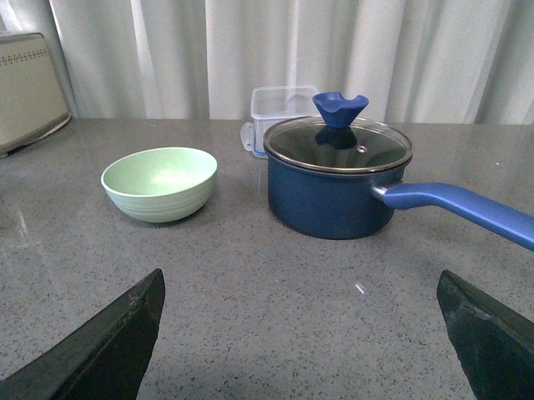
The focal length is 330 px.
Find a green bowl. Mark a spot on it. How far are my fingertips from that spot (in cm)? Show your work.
Where the fingertips would meet: pixel (293, 278), depth ≈ 10.0 cm
Green bowl: pixel (158, 185), depth ≈ 45.2 cm
Ahead = object depth - fingertip depth = 45.2 - 10.0 = 35.2 cm
Right of the fingertips ≈ -15.5 cm
Down from the fingertips ≈ -4.8 cm
Total distance = sqrt(ahead^2 + right^2 + down^2) = sqrt(35.2^2 + (-15.5)^2 + (-4.8)^2) = 38.8 cm
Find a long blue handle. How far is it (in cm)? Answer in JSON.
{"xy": [499, 218], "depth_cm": 24.1}
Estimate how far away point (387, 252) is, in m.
0.35
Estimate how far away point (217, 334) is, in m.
0.27
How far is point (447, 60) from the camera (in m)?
0.67
